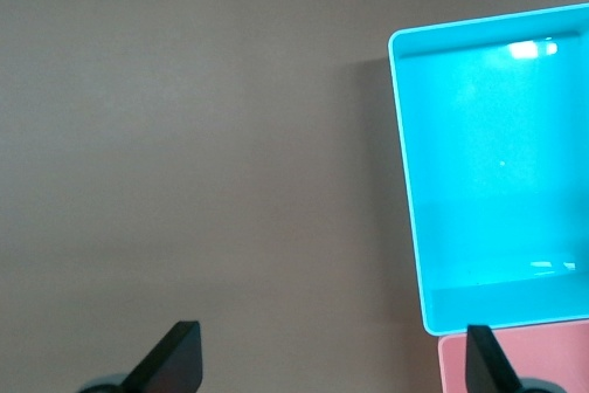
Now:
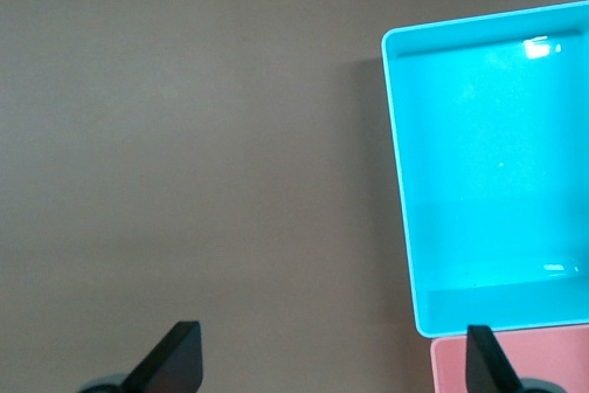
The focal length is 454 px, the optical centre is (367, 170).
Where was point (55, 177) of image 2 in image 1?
[52, 180]
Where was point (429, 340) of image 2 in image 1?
[436, 338]
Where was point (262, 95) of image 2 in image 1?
[264, 96]
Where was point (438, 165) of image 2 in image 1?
[441, 165]
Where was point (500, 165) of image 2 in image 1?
[502, 164]
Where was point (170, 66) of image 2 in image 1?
[170, 67]
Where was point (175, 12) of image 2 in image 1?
[176, 12]
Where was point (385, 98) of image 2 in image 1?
[388, 99]
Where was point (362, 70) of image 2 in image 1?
[366, 71]
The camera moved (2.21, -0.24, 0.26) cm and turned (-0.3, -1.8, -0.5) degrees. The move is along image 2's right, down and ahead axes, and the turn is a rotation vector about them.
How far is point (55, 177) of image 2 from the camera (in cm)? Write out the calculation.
Match in image 1: (52, 180)
Lens distortion: small
Without the rotation = (52, 180) rotated by (0.3, 1.8, 0.5) degrees = (73, 175)
Shift in x = 73 − 55 = 18 px
Pixels from centre = 73 − 367 = -294 px
Depth = (focal length × move right − pixels from centre × move ahead) / shift = (454 × 2.21 − (-294) × 0.26) / 18 = (1003.34 − (-76.44)) / 18 = 1079.78 / 18 = 60.0 cm
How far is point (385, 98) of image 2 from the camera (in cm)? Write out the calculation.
Match in image 1: (388, 99)
Lens distortion: small
Without the rotation = (388, 99) rotated by (0.3, 1.8, 0.5) degrees = (403, 97)
Shift in x = 403 − 385 = 18 px
Pixels from centre = 403 − 367 = 36 px
Depth = (focal length × move right − pixels from centre × move ahead) / shift = (454 × 2.21 − 36 × 0.26) / 18 = (1003.34 − 9.36) / 18 = 993.98 / 18 = 55.2 cm
